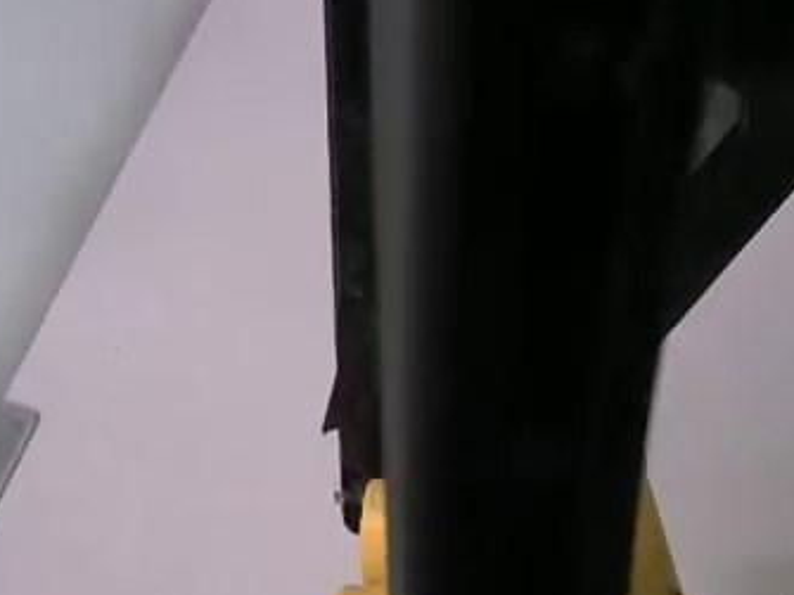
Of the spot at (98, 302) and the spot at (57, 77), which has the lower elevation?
spot at (98, 302)

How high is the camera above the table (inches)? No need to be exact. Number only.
10

